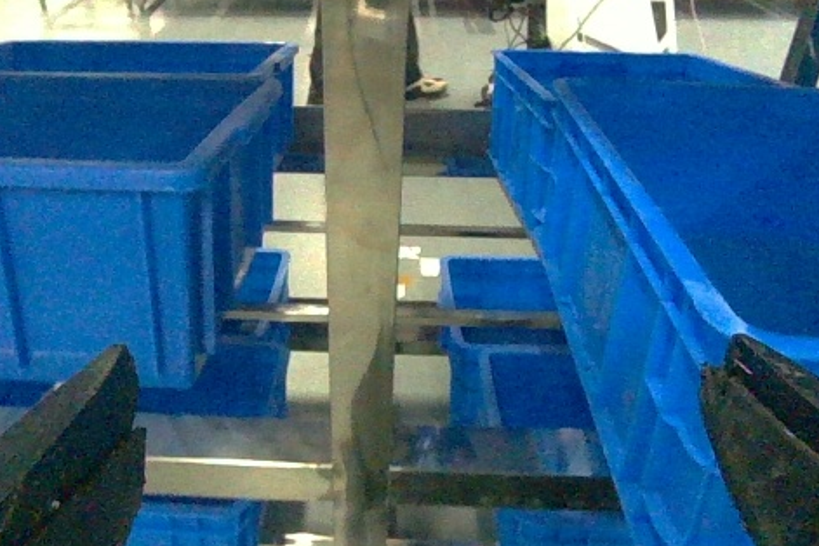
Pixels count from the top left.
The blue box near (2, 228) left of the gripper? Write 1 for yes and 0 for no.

1

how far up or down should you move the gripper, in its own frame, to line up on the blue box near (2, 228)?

Down: 18.3 cm

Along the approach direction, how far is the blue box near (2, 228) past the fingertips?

Around 31.2 cm

